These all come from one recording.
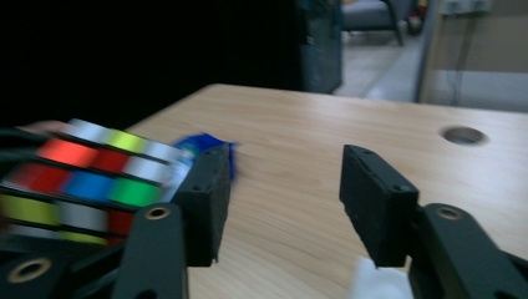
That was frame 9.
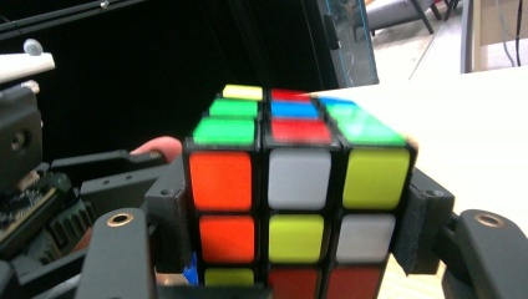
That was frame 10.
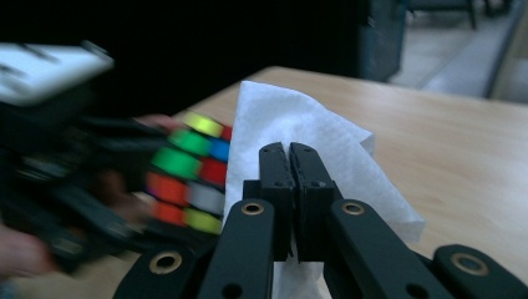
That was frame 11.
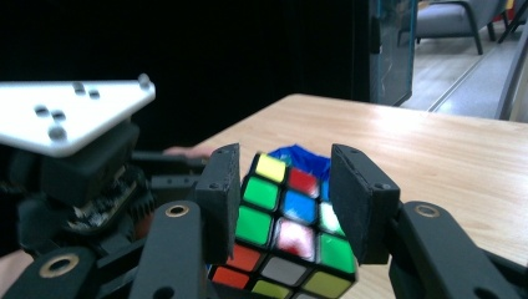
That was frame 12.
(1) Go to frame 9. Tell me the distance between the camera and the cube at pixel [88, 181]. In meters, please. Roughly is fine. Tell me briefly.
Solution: 0.13 meters.
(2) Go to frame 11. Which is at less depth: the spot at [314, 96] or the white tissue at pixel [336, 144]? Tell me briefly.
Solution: The white tissue at pixel [336, 144], it seems.
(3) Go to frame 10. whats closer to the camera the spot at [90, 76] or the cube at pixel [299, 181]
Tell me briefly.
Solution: the cube at pixel [299, 181]
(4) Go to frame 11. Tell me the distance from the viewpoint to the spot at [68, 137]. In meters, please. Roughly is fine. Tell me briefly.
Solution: Depth: 0.16 meters.
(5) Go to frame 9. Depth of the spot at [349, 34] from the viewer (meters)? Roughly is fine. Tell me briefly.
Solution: I'd say 3.69 meters.
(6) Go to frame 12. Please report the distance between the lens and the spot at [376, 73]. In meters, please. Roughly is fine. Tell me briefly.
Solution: 1.51 meters or so.
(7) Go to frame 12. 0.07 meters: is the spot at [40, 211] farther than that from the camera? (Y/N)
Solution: Y.
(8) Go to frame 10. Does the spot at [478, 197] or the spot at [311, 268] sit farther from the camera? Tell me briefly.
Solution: I think the spot at [478, 197].
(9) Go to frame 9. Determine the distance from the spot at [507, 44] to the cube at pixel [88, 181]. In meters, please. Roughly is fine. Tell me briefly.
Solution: ~1.64 meters
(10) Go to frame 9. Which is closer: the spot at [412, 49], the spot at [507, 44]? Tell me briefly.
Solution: Going with the spot at [507, 44].
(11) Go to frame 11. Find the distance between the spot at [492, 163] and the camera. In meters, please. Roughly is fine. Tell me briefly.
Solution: About 0.31 meters.
